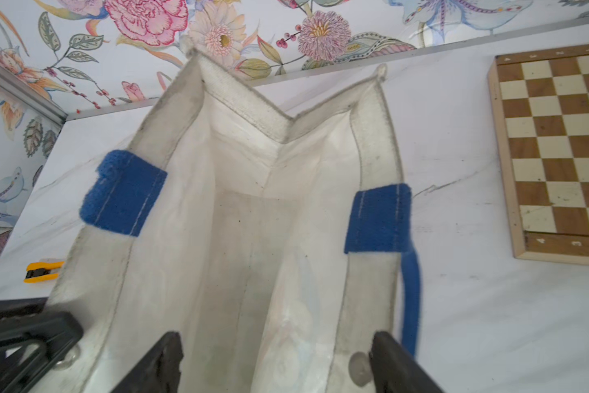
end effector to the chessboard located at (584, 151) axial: 21.0 cm
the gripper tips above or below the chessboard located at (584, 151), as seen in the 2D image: below
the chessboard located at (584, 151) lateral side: right
